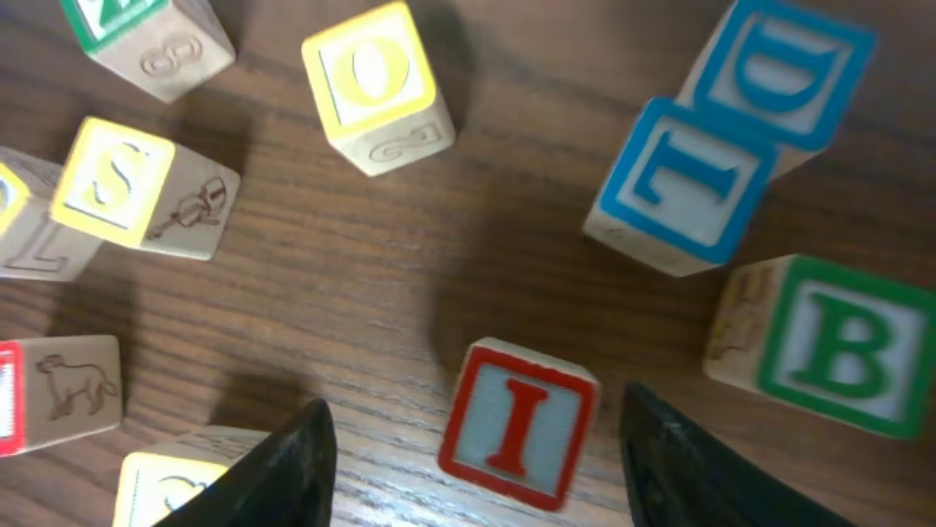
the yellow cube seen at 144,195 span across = 1.2 inches.
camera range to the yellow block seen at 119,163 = 5.0 inches.
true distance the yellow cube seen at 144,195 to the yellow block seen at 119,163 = 0.5 inches.
